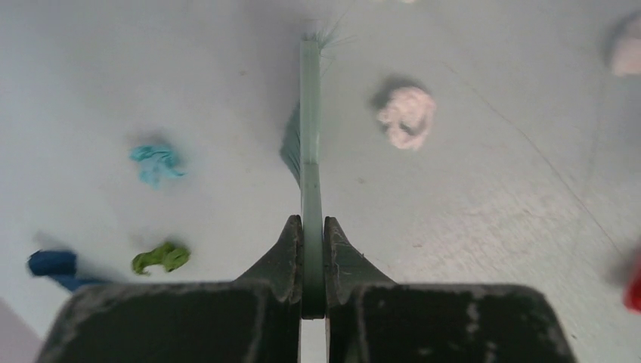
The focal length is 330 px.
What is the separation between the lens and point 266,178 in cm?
30.0

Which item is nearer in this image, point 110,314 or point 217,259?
point 110,314

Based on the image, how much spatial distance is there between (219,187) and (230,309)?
11.66 inches

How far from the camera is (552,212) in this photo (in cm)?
24.8

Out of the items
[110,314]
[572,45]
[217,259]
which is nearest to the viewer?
[110,314]

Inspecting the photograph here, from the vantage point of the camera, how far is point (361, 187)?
28.0 cm

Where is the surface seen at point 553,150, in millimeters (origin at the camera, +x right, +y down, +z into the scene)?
(168, -24, 233)

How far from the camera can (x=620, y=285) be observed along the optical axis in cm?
25.4

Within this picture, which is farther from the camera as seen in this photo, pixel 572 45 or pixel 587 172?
pixel 587 172

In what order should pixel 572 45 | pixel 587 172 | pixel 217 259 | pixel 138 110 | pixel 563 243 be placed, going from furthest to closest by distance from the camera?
pixel 217 259 > pixel 138 110 > pixel 563 243 > pixel 587 172 > pixel 572 45

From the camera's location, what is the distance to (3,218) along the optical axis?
0.414m

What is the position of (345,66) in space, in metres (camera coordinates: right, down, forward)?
(0.018, -0.089, 0.249)

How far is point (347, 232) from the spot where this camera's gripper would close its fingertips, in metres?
0.153

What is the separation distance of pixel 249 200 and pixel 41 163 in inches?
10.17

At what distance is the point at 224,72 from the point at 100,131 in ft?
0.518

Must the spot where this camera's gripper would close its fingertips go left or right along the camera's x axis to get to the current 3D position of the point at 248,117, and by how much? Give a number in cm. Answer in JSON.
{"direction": "left", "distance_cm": 6.3}

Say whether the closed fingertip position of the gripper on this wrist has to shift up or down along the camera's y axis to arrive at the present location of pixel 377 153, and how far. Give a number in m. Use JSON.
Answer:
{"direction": "up", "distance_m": 0.042}

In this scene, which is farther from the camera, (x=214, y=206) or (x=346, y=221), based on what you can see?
(x=214, y=206)

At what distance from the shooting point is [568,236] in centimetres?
25.1

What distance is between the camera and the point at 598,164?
23.0 centimetres

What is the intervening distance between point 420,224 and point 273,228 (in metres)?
0.138

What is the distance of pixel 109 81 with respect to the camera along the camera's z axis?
30.6 centimetres

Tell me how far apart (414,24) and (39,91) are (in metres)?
0.370

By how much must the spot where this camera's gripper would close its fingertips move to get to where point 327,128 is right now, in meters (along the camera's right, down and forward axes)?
(0.006, -0.063, 0.120)

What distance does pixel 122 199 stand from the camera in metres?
0.353

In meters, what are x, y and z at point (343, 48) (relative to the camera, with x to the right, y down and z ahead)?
(0.016, -0.101, 0.245)

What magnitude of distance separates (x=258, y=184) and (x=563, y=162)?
0.805ft
